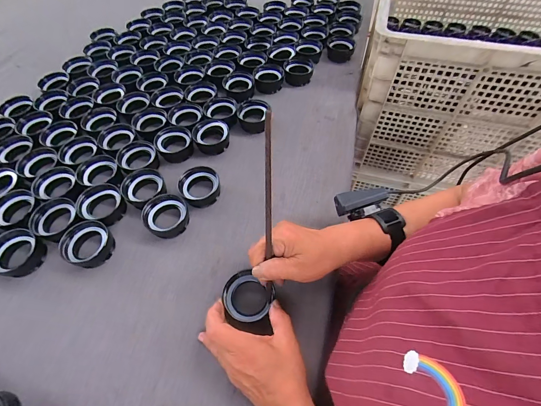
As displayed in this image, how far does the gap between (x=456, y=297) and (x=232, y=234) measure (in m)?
0.32

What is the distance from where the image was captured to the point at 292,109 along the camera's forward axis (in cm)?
61.8

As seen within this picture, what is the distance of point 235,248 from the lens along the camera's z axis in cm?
43.4

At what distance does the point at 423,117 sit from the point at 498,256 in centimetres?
57.8

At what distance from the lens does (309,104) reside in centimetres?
62.4

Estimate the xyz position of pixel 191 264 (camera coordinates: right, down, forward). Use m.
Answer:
(-0.118, 0.092, 0.424)

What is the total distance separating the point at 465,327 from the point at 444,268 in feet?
0.17

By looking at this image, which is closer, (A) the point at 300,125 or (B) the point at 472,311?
(B) the point at 472,311

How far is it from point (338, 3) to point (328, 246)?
77.8cm

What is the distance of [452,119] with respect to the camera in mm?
663

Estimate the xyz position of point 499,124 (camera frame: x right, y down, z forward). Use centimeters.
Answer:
(51.4, -17.6, 64.2)

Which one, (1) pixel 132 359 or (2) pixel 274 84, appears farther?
(2) pixel 274 84

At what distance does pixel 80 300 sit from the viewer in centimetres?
39.0

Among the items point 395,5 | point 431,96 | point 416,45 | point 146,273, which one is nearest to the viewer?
point 146,273

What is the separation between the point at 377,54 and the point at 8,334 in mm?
783

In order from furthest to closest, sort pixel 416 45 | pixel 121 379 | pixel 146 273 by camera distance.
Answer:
1. pixel 416 45
2. pixel 146 273
3. pixel 121 379

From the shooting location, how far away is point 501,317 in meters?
0.18

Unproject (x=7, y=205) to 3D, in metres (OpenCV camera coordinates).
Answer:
(-0.429, 0.004, 0.460)

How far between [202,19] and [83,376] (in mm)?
868

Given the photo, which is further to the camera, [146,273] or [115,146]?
[115,146]

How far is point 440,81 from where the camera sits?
0.60 m

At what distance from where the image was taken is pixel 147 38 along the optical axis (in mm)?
750

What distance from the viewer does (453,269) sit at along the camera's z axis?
0.23m
